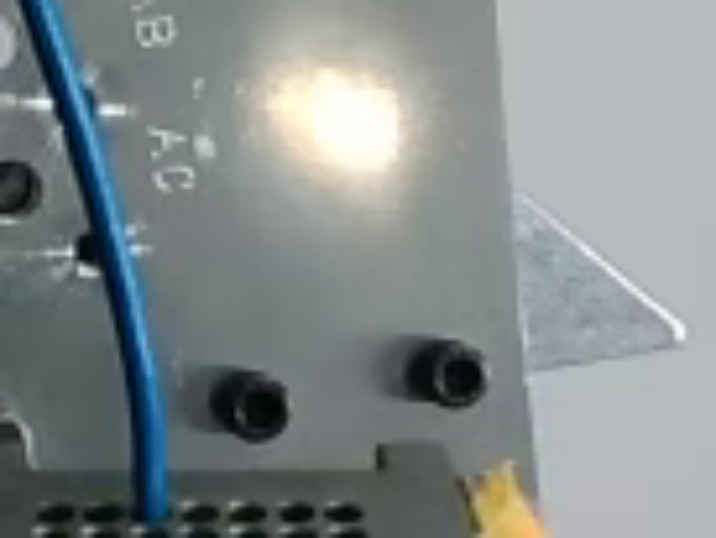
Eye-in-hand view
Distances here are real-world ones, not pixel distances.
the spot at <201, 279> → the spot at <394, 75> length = 4.0 cm.
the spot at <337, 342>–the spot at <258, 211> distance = 2.2 cm.
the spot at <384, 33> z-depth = 22.3 cm.
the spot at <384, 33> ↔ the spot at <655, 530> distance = 10.6 cm.
